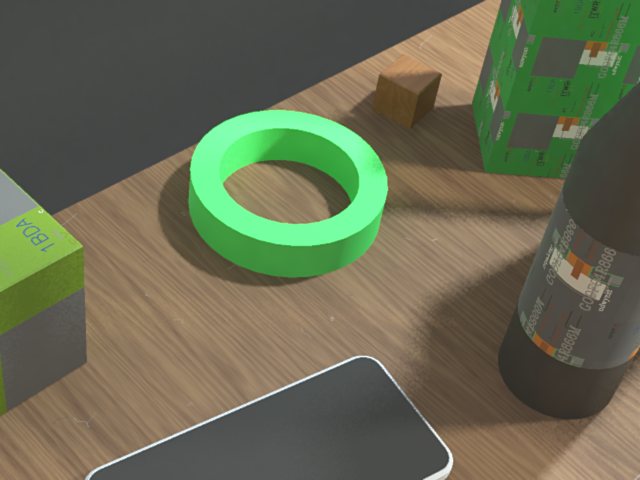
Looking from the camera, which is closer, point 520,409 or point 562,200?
point 562,200

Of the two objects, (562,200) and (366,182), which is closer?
(562,200)

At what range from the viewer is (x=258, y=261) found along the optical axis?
576 mm

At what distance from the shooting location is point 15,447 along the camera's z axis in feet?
1.612

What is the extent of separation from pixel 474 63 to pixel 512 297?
8.04 inches

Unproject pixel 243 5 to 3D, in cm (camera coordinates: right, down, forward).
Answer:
(-13.4, -41.1, 196.4)

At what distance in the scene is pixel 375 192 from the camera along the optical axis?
600 millimetres

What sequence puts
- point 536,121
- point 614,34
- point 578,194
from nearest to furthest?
point 578,194 → point 614,34 → point 536,121

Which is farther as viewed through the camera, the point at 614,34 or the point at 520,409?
the point at 614,34

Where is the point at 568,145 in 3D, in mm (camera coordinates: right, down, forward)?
(143, -54, 646)

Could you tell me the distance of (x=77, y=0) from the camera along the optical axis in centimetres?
191.1

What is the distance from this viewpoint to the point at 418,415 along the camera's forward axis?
1.710ft

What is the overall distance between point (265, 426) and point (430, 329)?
0.110 metres

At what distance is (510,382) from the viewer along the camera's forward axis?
21.52 inches

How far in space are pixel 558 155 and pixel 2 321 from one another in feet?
1.115

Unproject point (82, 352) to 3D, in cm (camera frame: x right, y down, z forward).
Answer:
(-11.0, 5.2, 51.9)

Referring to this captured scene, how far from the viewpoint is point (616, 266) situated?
46.5 cm

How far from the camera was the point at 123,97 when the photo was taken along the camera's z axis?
5.738ft

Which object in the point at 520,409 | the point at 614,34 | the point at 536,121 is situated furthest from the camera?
the point at 536,121

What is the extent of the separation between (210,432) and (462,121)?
0.284m

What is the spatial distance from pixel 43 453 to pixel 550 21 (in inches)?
13.04

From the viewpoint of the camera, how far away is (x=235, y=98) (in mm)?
1783

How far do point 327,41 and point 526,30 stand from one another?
135.1cm
